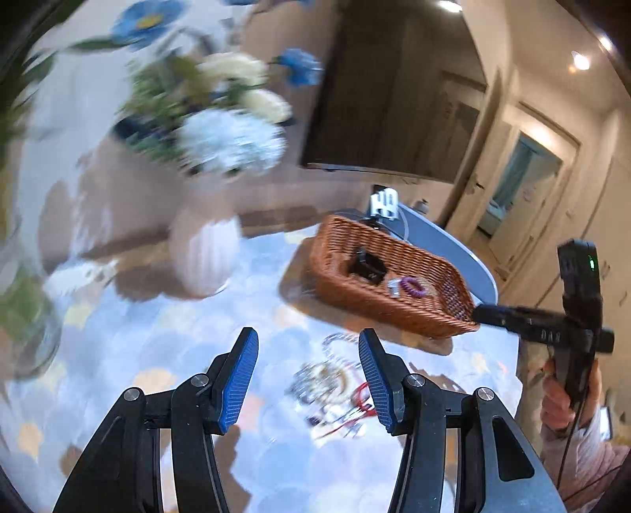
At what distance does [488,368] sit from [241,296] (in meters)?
0.434

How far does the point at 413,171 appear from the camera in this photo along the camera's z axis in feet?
1.857

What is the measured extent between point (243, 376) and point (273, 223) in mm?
390

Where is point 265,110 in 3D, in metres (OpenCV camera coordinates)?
(-0.044, -0.155, 0.198)

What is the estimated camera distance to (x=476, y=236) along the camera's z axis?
3633 mm

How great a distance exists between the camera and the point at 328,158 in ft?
1.103

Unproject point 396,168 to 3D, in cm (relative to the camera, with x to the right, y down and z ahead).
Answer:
(19.4, -22.9, 49.2)

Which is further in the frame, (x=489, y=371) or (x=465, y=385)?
(x=489, y=371)

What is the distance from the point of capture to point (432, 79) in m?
0.359

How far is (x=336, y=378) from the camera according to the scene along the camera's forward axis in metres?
0.261

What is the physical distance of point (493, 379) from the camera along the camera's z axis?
0.304m

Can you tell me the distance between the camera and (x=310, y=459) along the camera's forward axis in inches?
7.10

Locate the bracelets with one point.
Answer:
(335,379)

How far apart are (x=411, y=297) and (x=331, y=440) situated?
0.886 feet

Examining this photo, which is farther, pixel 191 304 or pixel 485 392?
pixel 191 304

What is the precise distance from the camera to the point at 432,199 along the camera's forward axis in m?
1.193

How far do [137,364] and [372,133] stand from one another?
0.473 m

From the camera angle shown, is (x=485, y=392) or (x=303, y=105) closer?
(x=485, y=392)
